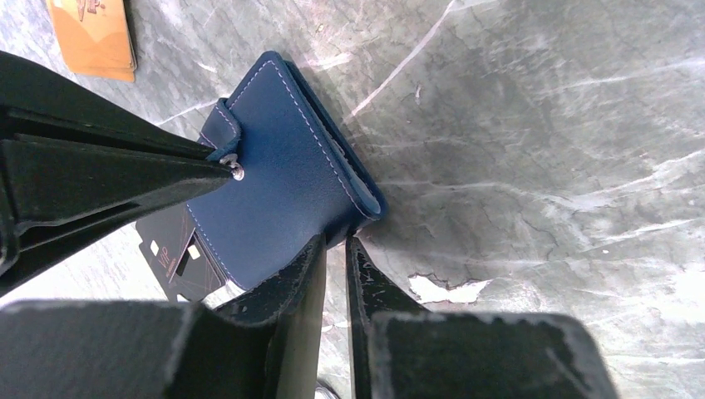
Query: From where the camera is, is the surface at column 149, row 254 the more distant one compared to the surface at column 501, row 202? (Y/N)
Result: Y
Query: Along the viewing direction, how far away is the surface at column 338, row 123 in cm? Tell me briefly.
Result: Estimated at 14.3 cm.
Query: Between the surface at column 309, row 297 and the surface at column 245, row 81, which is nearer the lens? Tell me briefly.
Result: The surface at column 309, row 297 sits closer.
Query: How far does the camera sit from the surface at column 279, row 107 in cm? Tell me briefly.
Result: Looks like 14.5 cm.
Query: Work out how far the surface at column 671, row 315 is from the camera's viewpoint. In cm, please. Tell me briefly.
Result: That's 10.2 cm.
